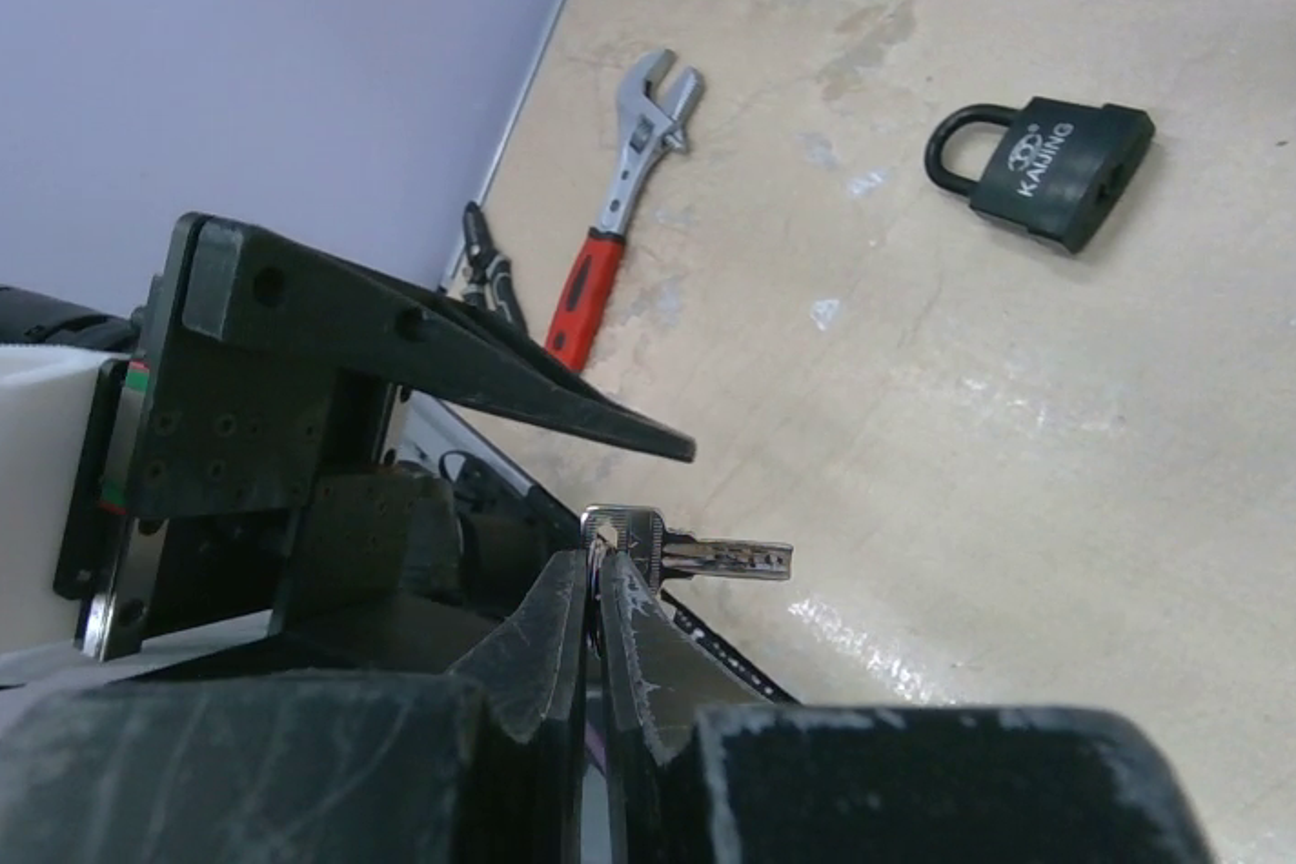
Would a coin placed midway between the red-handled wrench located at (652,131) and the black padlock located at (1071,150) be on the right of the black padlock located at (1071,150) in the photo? No
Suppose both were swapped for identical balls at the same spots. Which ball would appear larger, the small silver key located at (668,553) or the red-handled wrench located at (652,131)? The small silver key
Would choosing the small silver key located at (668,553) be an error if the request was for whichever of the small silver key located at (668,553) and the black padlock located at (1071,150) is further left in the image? No
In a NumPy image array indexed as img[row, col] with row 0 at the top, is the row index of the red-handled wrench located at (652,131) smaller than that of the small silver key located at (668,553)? Yes
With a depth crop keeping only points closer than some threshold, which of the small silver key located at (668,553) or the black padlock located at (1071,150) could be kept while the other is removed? The small silver key
